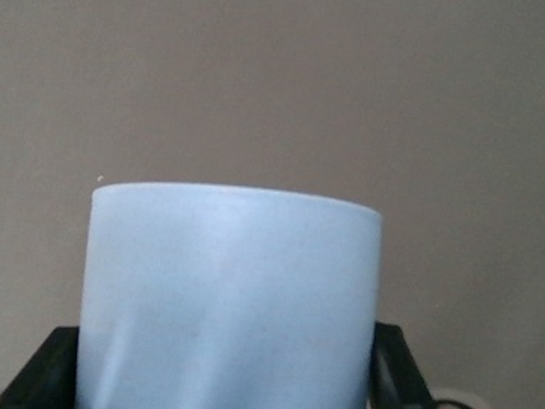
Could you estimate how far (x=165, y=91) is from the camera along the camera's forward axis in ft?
1.705

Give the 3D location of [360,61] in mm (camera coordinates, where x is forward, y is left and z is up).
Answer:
(514, -78, 128)

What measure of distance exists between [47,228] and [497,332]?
1.490ft

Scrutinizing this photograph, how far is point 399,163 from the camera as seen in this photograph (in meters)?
0.545

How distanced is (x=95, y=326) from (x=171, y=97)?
0.415m

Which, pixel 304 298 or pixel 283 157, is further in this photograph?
pixel 283 157

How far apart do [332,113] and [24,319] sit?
0.366 m

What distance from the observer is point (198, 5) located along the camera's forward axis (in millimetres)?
496

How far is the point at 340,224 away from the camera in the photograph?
0.125 metres

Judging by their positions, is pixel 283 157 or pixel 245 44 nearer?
pixel 245 44

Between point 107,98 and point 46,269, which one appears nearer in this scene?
point 107,98

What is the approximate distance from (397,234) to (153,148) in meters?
0.245

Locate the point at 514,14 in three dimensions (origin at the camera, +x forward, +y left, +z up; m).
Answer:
(0.504, -0.212, 0.167)

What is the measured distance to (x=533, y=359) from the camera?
612 millimetres

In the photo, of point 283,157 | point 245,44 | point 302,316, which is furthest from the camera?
point 283,157

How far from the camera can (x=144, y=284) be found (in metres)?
0.119

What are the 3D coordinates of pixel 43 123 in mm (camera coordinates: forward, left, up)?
(527, 212, 75)

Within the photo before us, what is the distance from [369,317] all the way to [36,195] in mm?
480

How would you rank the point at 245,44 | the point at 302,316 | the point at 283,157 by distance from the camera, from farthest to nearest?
the point at 283,157 > the point at 245,44 > the point at 302,316

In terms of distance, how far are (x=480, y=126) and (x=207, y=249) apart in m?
0.474

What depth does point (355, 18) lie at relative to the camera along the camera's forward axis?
50.2 centimetres

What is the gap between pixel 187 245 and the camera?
11.5 cm

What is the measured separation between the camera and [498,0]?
0.500 meters
